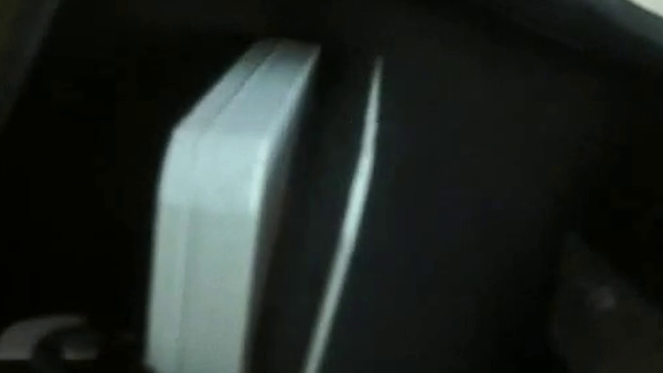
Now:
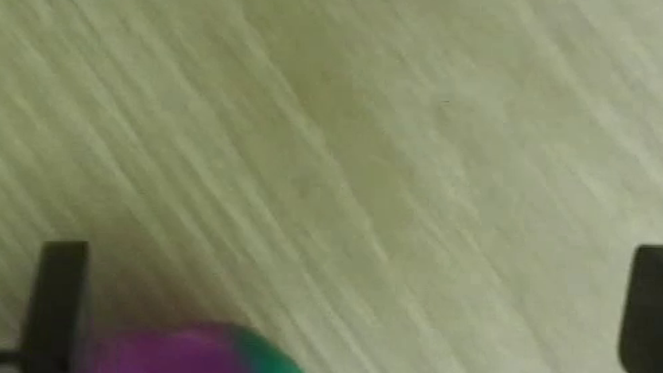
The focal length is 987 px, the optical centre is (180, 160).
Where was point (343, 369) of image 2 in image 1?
out of view
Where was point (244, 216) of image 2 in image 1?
out of view
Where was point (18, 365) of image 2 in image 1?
on the gripper
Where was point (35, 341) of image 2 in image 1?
on the gripper
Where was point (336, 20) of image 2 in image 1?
out of view
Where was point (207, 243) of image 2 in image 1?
out of view
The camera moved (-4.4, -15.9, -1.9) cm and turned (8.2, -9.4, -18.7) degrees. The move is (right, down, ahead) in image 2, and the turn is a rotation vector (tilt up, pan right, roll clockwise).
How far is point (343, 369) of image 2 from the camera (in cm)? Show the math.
In image 1: out of view, so can't triangulate
Depth by eye ≈ 21.2 cm
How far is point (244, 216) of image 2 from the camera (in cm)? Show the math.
In image 1: out of view, so can't triangulate
Depth by eye ≈ 20.7 cm
